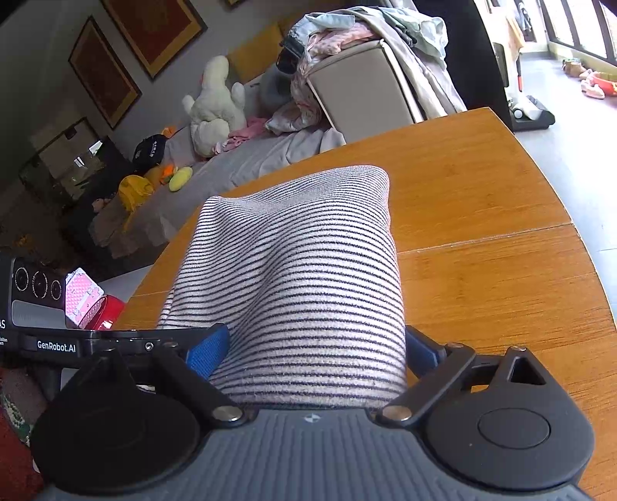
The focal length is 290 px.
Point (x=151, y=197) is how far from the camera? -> Looks like 68.7 inches.
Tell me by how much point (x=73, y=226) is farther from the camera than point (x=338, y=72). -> My estimate is 47.9 inches.
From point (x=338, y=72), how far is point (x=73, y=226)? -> They're about 98.2 inches apart.
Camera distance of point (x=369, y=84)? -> I'd say 25.4 inches.
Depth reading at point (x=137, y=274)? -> Estimated at 35.9 inches.
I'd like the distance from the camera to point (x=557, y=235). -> It's about 5.6 inches away.
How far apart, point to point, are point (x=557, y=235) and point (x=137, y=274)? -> Somewhere around 43.9 inches.
